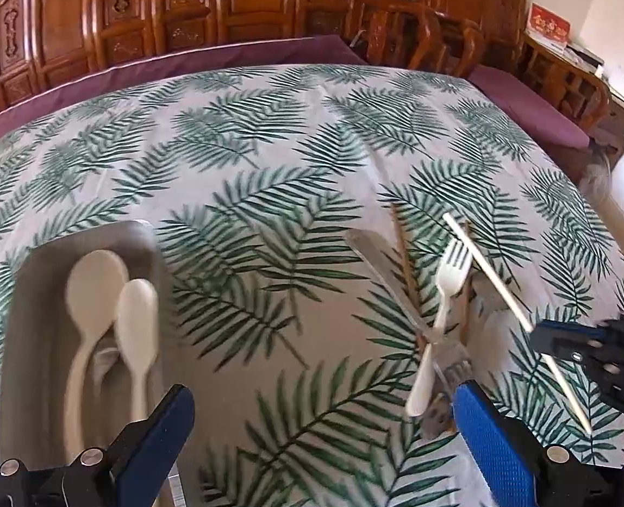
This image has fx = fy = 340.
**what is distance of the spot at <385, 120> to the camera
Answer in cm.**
43 centimetres

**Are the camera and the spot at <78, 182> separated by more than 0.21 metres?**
yes

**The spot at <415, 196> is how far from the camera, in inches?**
13 inches

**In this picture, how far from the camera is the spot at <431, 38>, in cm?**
60 centimetres

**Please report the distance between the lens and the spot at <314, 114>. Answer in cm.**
42 centimetres

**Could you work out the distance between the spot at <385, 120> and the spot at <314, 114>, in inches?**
4 inches

